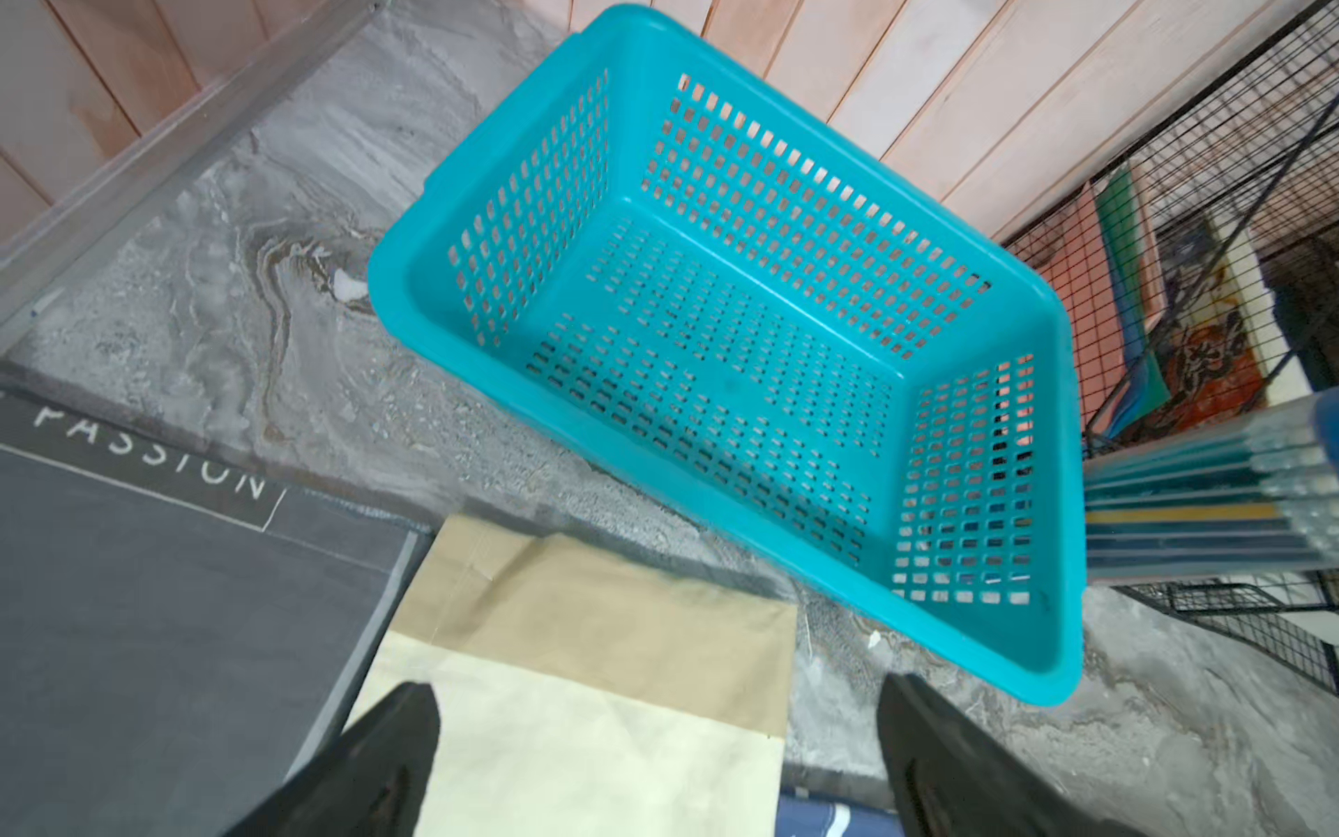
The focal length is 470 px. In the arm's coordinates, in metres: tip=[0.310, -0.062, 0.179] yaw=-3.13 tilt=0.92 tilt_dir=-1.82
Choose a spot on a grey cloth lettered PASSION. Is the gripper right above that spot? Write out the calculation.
Grey cloth lettered PASSION: pixel (145, 616)
Spot straight below the gripper: (557, 664)
Offset right in the image: about -0.172 m
Offset up in the image: about 0.019 m
Image right, in the arm's axes = (cos(yaw), sin(yaw)) = (cos(-3.13), sin(-3.13)) = (-1.000, -0.012)
Image up, in the arm's axes = (-sin(yaw), cos(yaw)) = (0.012, -1.000)
Move = offset right * image right + offset up * image up = -0.172 * (-1.000, -0.012) + 0.019 * (0.012, -1.000) = (0.172, -0.017) m
New position = tip + move = (0.310, -0.062) + (0.172, -0.017) = (0.482, -0.079) m
Distance to move = sqrt(0.172^2 + (-0.017)^2) = 0.173 m
Lined up (within 0.02 m)? 0.173 >= 0.02, so no
